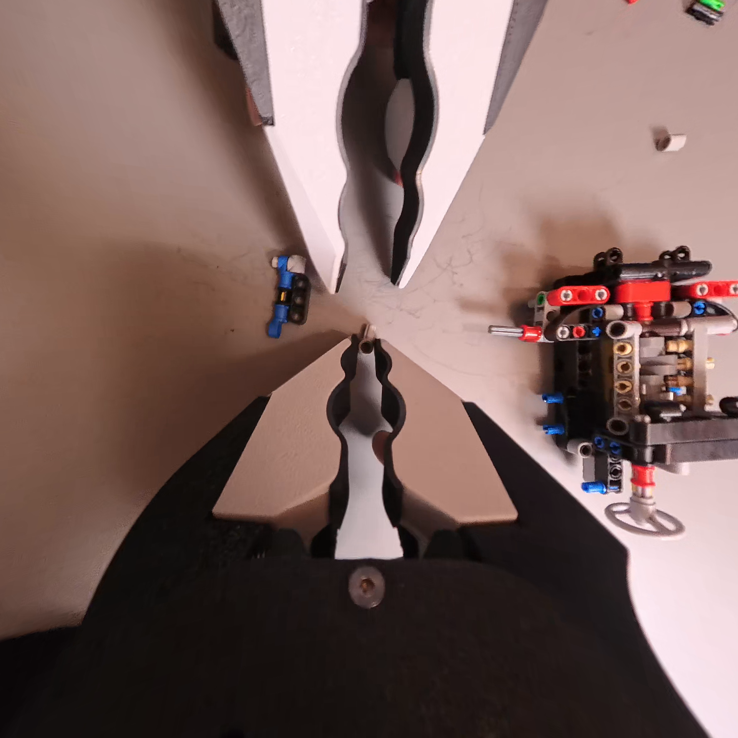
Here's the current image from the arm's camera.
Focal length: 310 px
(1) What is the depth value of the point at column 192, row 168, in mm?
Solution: 149 millimetres
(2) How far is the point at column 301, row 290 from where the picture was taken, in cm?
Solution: 14.6 centimetres
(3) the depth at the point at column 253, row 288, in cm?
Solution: 15.2 centimetres
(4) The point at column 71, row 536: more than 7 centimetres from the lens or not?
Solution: Yes
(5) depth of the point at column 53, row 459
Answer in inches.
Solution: 5.8 inches
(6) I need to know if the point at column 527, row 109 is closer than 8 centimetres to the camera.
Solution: No
